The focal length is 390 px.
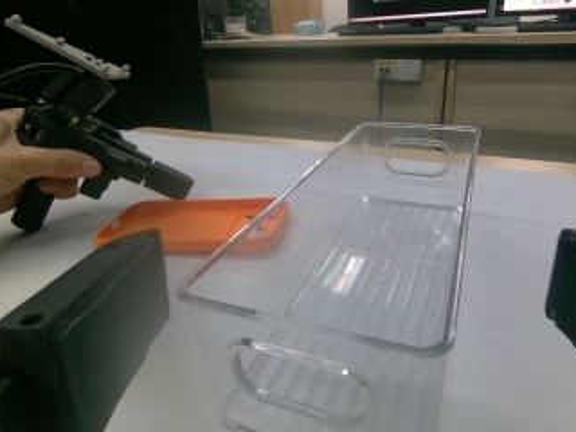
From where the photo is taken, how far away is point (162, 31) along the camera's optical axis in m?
1.381

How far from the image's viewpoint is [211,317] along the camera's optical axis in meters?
0.144

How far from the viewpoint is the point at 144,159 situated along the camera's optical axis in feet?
1.226

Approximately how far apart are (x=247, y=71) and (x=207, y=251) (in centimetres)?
149.2

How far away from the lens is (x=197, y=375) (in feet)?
0.678

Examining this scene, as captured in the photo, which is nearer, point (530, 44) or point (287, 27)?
point (530, 44)

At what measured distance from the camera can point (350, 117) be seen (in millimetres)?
1564

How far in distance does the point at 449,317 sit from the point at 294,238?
0.128 meters

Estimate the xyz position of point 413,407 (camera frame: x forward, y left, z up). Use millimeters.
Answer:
(124, -41, -63)

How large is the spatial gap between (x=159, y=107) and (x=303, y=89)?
562mm

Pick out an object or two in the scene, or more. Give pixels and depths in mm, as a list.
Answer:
- case (195, 225): 351 mm
- bin (335, 270): 273 mm

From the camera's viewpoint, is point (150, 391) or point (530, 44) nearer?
point (150, 391)

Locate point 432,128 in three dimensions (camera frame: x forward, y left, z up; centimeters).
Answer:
(32.0, -12.3, 7.4)

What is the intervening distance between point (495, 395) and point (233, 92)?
170.8 centimetres

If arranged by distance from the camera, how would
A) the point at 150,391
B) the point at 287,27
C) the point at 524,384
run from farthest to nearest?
the point at 287,27, the point at 150,391, the point at 524,384

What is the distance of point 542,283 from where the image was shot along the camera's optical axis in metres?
0.239

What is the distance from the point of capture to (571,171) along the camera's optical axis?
439 mm

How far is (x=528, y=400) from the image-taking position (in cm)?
17.1
